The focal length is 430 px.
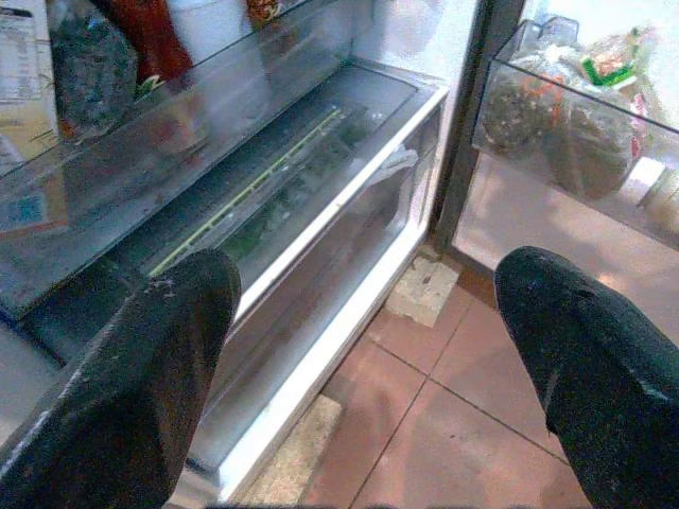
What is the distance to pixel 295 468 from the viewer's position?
1.950ft

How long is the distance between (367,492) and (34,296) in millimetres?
515

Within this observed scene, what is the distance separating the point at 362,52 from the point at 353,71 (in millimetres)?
26

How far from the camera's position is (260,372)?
52.5cm

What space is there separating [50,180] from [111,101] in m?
0.07

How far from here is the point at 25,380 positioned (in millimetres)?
248

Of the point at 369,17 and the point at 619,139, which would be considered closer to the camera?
the point at 619,139

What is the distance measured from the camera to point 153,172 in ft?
1.21

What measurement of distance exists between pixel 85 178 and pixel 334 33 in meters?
0.33

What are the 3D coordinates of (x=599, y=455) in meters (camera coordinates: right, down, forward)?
(0.040, 0.031, 0.067)

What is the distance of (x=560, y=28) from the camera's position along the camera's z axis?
401 millimetres

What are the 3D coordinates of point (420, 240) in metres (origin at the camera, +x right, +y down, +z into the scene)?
(0.135, -0.021, 0.750)

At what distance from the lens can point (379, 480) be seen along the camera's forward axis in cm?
64.1

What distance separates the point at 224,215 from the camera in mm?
409

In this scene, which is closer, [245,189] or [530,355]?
[530,355]

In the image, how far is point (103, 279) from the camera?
0.36 meters

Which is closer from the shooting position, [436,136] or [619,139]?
[619,139]
